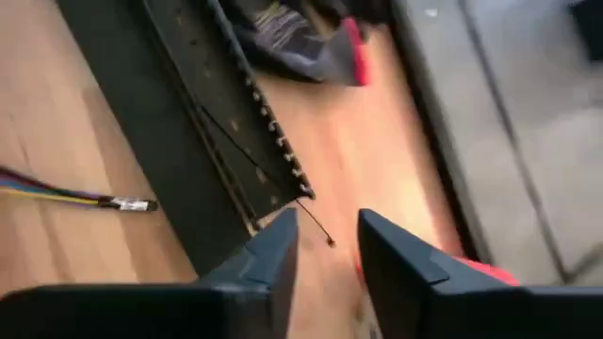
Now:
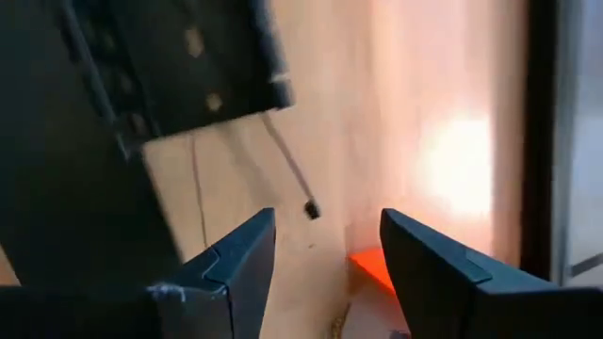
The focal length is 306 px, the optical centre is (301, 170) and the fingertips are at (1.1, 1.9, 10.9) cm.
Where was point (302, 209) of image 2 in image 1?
[325, 242]
